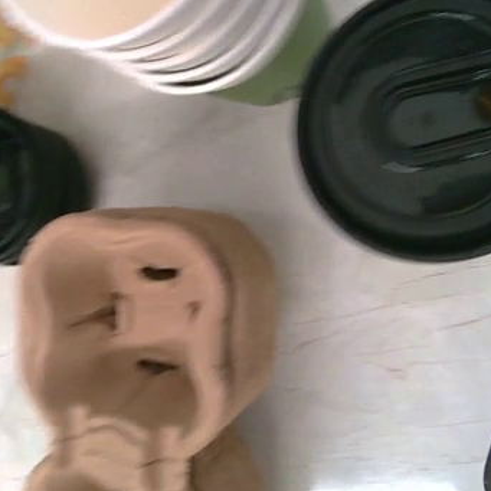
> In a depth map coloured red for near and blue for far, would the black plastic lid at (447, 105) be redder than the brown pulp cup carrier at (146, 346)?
yes
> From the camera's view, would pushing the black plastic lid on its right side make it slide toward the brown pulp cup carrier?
yes
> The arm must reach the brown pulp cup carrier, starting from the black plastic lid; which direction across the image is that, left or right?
left
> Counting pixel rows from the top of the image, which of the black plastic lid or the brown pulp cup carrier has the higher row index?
the brown pulp cup carrier
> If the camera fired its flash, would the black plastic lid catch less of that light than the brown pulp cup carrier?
no
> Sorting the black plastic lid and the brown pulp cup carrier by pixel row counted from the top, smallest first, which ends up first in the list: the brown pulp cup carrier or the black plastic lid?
the black plastic lid
